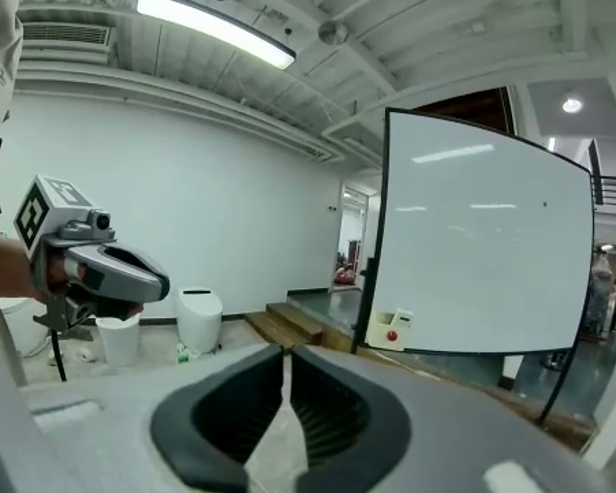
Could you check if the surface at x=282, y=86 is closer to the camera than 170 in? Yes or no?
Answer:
Yes
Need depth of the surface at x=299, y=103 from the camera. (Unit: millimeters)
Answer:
Estimated at 2285 mm.
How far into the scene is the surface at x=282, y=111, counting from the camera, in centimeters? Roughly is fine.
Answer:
The depth is 243 cm.
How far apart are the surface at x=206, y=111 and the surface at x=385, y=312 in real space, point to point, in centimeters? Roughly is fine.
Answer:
They're about 269 cm apart.
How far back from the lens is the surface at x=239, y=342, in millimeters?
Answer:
It's about 2130 mm away.
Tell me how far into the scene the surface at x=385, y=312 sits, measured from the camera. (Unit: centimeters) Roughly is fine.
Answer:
Roughly 70 cm.
